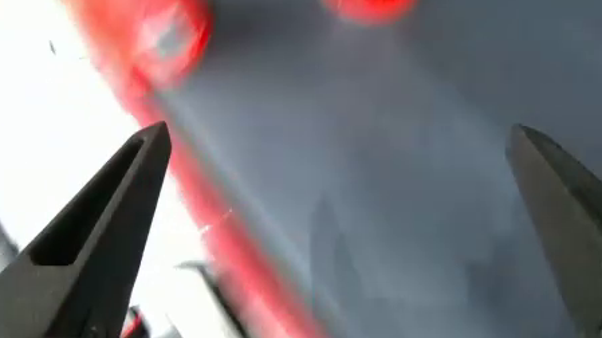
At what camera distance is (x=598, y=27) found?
0.26 meters

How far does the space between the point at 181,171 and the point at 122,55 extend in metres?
0.07

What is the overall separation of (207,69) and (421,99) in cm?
12.8

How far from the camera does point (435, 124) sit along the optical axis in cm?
24.5

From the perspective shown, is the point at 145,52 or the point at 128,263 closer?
the point at 128,263

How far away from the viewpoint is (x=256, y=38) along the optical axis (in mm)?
270

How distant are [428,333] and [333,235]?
6.4 cm

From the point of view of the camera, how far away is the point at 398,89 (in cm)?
25.3

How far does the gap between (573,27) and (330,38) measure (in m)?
0.15

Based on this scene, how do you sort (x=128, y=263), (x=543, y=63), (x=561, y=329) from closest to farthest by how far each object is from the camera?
(x=128, y=263)
(x=561, y=329)
(x=543, y=63)

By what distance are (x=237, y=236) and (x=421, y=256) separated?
94mm

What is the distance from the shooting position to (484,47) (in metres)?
0.26

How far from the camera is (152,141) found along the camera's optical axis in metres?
0.11

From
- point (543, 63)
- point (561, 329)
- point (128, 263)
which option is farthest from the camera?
point (543, 63)

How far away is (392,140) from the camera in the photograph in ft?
0.80

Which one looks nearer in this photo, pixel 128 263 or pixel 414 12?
pixel 128 263

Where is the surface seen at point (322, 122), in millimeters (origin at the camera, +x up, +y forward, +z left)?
(26, 248, -12)

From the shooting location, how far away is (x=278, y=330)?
0.740ft

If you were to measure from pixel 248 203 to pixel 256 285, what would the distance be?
0.04 m

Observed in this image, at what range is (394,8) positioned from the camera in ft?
0.89

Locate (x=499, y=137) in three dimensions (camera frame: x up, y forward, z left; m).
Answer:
(0.017, 0.242, -0.109)

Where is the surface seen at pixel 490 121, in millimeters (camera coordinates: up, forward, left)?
(27, 245, -105)

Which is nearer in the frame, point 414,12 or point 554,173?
point 554,173
